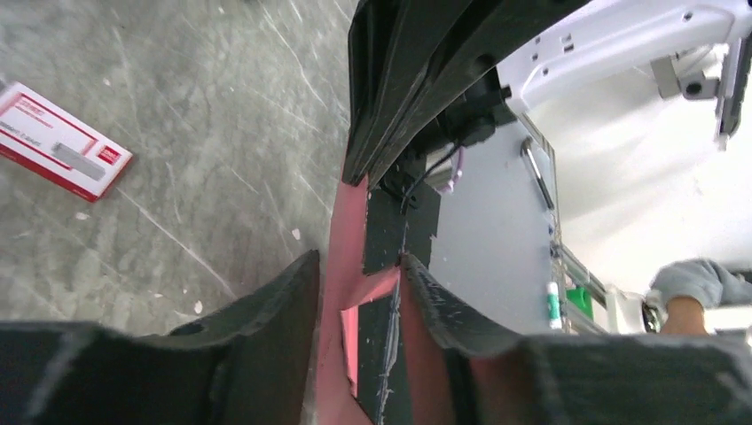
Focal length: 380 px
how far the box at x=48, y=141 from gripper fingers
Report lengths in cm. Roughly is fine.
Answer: That's about 21cm.
